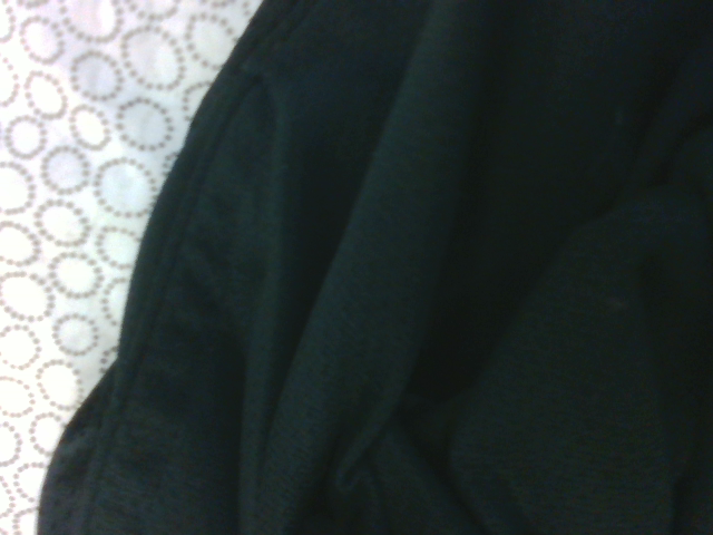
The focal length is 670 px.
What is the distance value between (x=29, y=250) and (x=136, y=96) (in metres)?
0.055

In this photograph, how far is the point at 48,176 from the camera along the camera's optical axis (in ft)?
0.617

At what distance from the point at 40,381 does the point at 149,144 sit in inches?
3.15

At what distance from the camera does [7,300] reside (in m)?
0.198

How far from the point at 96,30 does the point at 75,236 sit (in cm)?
5.6

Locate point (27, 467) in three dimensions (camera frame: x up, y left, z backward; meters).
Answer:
(-0.063, 0.101, -0.208)

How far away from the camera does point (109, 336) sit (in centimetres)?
19.7

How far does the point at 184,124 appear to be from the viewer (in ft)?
0.586

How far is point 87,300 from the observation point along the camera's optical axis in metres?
0.196

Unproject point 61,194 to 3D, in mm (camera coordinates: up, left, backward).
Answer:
(18, 82, -188)

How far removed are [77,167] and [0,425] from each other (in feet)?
0.277

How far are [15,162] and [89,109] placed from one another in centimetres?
2.7

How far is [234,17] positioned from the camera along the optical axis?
0.169 m

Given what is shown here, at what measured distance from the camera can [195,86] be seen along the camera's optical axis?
0.175m

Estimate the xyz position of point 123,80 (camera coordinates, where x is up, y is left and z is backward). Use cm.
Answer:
(4.7, 6.2, -17.9)

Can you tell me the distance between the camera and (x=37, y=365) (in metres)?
0.201

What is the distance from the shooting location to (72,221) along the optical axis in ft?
0.624

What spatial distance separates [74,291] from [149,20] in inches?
3.10
